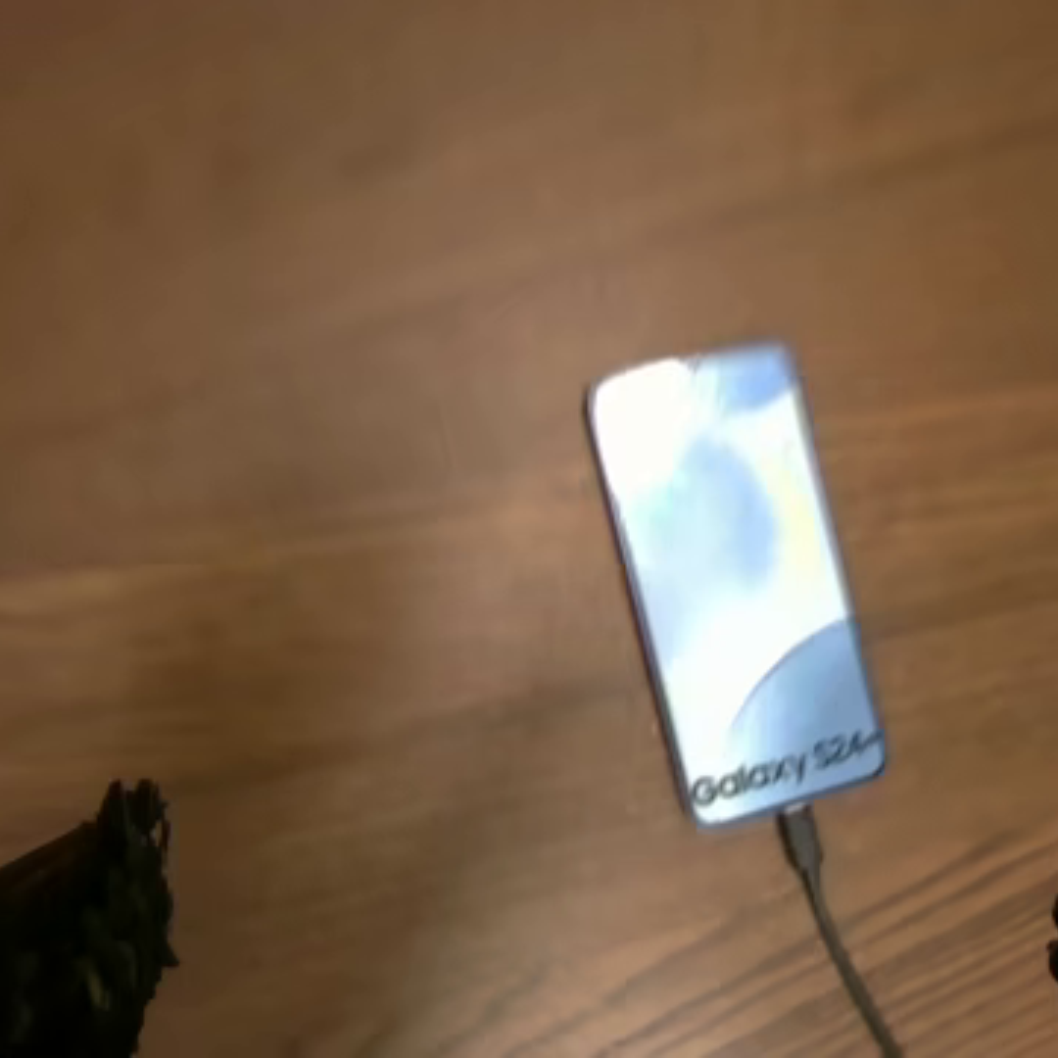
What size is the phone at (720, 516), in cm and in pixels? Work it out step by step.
True size ≈ 15.6 cm
Edges: (684, 360), (789, 804)
Size in pixels = √((789 - 684)² + (804 - 360)²) = 456 px
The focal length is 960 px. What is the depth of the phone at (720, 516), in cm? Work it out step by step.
Depth = focal length × true size / size in pixels = 960 × 15.6 / 456 = 32.8 cm
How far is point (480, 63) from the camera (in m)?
0.325
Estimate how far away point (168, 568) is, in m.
0.297
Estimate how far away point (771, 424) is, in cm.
33.2
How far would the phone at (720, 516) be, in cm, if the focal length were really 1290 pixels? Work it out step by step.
Depth = focal length × true size / size in pixels = 1290 × 15.6 / 456 = 44.1 cm
